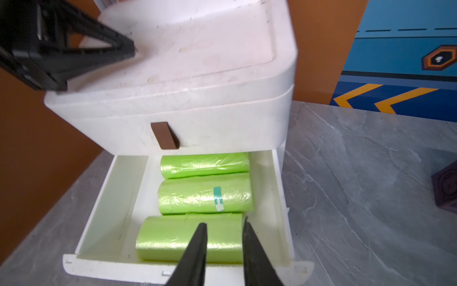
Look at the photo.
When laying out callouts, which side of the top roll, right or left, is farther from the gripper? left
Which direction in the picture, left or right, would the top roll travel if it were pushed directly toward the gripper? right
